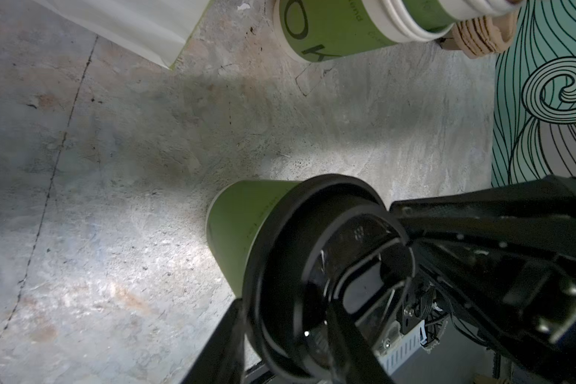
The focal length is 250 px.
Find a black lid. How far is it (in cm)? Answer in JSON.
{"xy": [329, 232], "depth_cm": 9.8}
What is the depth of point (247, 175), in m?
0.21
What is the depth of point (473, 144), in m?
0.46
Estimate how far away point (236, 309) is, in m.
0.09
